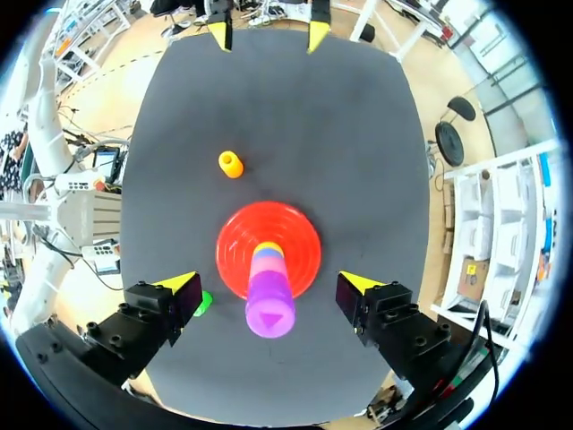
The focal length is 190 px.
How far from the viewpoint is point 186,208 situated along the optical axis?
0.310m

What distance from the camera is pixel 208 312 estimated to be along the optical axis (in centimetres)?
30.0

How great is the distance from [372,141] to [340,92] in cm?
12.5

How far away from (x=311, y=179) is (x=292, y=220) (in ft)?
0.266

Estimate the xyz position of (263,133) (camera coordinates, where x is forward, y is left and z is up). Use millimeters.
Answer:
(319, 21, 136)

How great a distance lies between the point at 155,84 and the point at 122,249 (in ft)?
1.301

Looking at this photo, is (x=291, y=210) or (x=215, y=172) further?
(x=215, y=172)

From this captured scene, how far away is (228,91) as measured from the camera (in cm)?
32.3

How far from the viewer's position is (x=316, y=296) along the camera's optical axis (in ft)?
1.005

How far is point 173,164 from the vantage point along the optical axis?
12.33 inches

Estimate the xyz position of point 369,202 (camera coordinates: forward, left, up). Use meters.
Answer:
(0.316, -0.171, 0.013)

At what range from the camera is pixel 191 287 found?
0.089 meters

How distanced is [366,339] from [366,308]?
0.015m

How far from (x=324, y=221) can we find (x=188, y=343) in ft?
1.227

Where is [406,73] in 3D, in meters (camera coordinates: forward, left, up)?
(1.104, -1.243, 1.293)

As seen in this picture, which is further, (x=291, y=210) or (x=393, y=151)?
(x=393, y=151)

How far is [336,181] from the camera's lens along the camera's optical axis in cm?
31.7

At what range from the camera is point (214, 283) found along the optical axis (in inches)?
11.96

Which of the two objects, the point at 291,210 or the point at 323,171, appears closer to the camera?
the point at 291,210

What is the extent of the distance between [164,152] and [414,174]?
0.514 m

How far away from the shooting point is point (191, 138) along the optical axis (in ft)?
1.038
